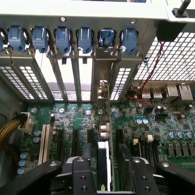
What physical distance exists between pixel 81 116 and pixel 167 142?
0.428ft

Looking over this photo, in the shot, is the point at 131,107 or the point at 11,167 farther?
the point at 131,107

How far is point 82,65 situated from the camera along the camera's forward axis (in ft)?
0.541

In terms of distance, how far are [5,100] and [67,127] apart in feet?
0.293

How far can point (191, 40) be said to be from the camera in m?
0.156

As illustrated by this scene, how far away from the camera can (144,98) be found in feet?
0.796

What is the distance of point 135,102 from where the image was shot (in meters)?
0.253

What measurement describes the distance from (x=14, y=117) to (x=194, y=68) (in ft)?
0.726

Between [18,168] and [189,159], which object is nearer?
[18,168]

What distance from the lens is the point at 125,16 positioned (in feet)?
0.381

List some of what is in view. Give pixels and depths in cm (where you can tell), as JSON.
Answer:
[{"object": "green motherboard", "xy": [166, 122], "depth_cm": 24.3}, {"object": "gpu", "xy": [103, 156]}, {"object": "blue latches", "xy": [106, 37], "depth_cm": 14.5}]

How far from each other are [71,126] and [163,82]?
0.482 feet

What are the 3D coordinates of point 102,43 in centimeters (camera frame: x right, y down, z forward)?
(0.5, -5.1, 14.9)

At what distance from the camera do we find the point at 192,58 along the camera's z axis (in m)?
0.184

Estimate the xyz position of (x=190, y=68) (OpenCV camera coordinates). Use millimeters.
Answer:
(116, -37, 201)

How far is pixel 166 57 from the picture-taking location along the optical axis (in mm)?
179

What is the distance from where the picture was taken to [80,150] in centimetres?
21.7

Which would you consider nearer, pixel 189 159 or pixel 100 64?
pixel 100 64
